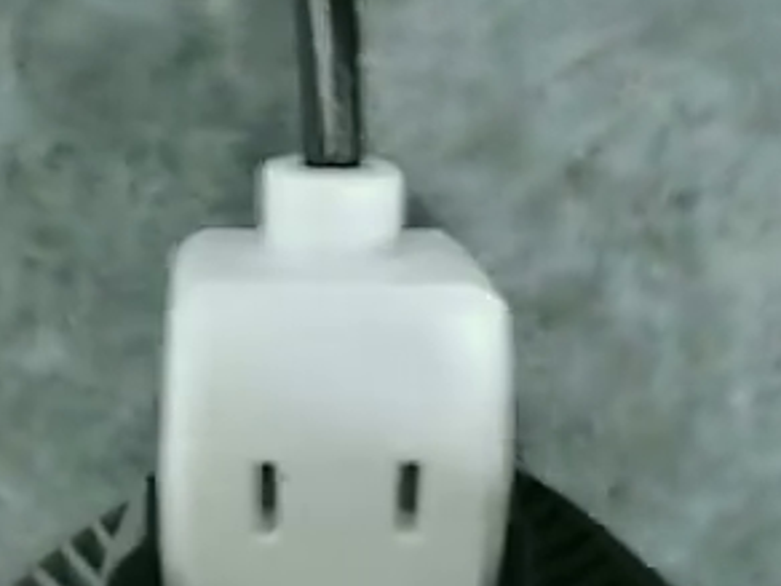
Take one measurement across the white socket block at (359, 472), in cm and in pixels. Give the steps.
Physical size ~ 3.2 cm
Edges: (159, 472), (509, 472)
Size in pixels = 509 - 159 = 350 px
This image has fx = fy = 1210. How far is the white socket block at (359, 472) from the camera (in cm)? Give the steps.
Distance from the camera = focal length * physical size / size in pixels = 1210 * 3.2 / 350 = 11.1 cm
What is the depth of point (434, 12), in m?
0.11
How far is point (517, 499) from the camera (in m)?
0.12
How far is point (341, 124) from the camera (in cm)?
11.1
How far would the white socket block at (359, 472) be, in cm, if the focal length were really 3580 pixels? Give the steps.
Distance from the camera = focal length * physical size / size in pixels = 3580 * 3.2 / 350 = 32.7 cm
